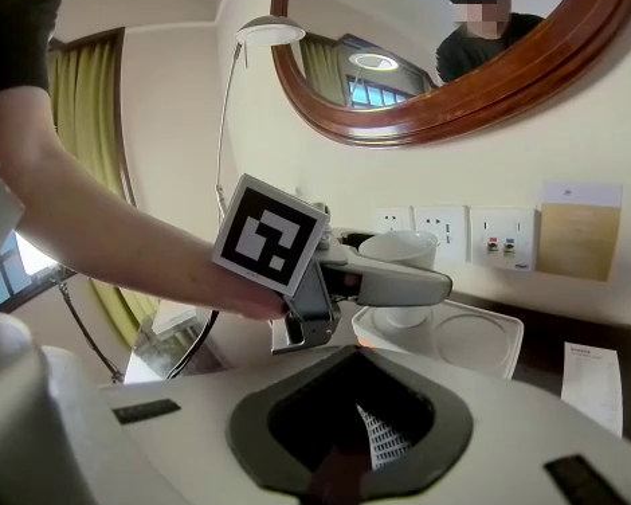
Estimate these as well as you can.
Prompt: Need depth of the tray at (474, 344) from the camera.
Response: The tray at (474, 344) appears at a camera distance of 5.9 inches.

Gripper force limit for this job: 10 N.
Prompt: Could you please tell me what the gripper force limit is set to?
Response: The gripper force limit is set to 10 N.

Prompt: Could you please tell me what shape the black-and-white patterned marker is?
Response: It is square.

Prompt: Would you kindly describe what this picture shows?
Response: A person's arm reaches in from the left to a gripper device with a patterned marker on it, in a room with a wood-framed mirror, wall sockets, a lamp and green curtains.

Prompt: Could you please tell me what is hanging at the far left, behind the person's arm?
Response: It is a green curtain.

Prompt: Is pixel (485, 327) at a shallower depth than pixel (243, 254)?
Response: No

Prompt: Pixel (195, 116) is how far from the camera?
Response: From where the picture was taken, pixel (195, 116) is about 37.7 inches away.

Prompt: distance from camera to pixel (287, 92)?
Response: The distance between the lens and pixel (287, 92) is 17.4 inches.

